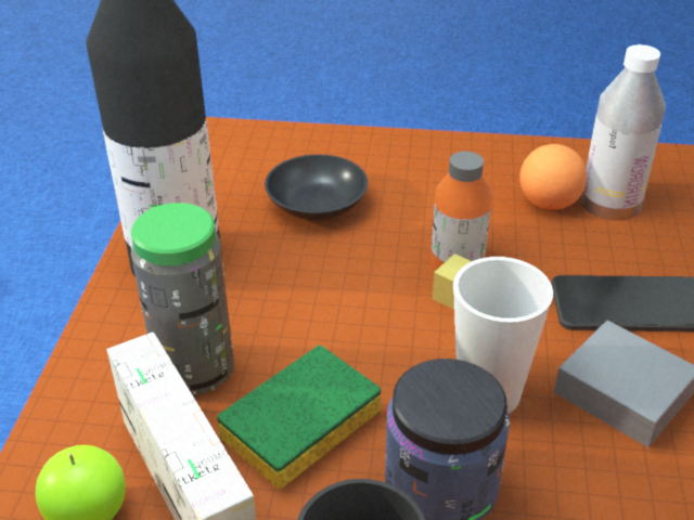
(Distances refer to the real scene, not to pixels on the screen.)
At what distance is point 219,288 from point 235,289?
154mm

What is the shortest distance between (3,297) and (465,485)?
1.498 m

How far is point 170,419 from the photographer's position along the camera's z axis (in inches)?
24.65

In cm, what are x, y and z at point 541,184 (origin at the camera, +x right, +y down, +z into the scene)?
(19.3, -7.5, 91.2)

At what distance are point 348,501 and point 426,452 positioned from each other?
0.243 feet

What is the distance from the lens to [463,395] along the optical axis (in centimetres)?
62.3

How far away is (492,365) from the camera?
0.690m

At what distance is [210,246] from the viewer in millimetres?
678

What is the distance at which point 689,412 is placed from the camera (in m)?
0.738

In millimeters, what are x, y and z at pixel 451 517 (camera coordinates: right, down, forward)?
(72, 178, 638)

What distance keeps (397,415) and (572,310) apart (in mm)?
273

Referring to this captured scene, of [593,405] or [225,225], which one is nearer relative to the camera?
[593,405]

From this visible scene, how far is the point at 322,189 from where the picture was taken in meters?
0.976

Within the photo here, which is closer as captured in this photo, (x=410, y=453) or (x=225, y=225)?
(x=410, y=453)

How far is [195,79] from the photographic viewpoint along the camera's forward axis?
0.754m

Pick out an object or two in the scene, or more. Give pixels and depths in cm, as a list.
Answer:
- jar (184, 291): 67.8 cm
- cup (497, 336): 66.7 cm
- bottle (461, 210): 82.0 cm

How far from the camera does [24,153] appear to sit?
7.593ft

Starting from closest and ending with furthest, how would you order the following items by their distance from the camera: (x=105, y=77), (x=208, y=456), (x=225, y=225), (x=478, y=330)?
(x=208, y=456) < (x=478, y=330) < (x=105, y=77) < (x=225, y=225)
